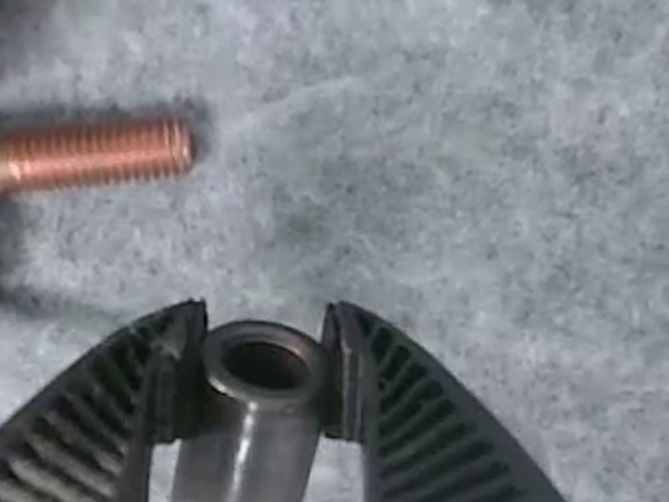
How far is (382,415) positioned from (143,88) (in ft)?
0.22

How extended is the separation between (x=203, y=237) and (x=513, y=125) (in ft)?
0.17

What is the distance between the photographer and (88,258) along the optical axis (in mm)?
147

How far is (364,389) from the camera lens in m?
0.12

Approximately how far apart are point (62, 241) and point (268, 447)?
2.11 inches

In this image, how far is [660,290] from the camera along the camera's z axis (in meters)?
0.14

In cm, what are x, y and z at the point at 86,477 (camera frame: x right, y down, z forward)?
(-2.5, 2.3, 9.3)

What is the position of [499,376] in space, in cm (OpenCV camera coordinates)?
(2.7, 2.0, 14.9)

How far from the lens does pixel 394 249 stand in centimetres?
14.5

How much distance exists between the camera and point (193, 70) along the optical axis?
0.14 m

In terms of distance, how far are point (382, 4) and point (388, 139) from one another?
0.02 meters

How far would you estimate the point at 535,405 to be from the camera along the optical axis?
0.491ft

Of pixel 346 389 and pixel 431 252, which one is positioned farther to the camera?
pixel 431 252

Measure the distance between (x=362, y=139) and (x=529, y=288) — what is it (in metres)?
0.04

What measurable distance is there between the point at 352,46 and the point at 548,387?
0.210ft

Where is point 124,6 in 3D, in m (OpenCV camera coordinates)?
(-0.033, -0.038, 0.138)

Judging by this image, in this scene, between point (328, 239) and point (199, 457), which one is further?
point (328, 239)

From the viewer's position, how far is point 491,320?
147 mm

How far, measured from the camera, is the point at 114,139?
136 millimetres

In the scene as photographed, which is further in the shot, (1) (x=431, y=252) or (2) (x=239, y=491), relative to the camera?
(1) (x=431, y=252)

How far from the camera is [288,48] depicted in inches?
5.47
